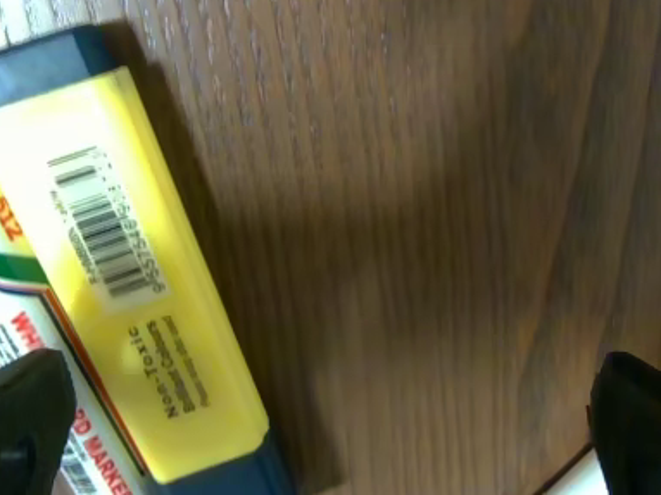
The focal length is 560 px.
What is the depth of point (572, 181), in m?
0.119
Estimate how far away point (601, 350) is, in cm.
13.5
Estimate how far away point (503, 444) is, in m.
0.140
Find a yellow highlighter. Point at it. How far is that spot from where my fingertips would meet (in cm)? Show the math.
Where the fingertips would meet: at (321, 383), depth ≈ 9.5 cm
Yellow highlighter: at (59, 125), depth ≈ 8.6 cm
Ahead = object depth - fingertip depth = 8.6 - 9.5 = -0.9 cm
Right of the fingertips ≈ -4.0 cm
Down from the fingertips ≈ -4.3 cm
Distance = sqrt(ahead^2 + right^2 + down^2) = sqrt((-0.9)^2 + (-4.0)^2 + (-4.3)^2) = 5.9 cm
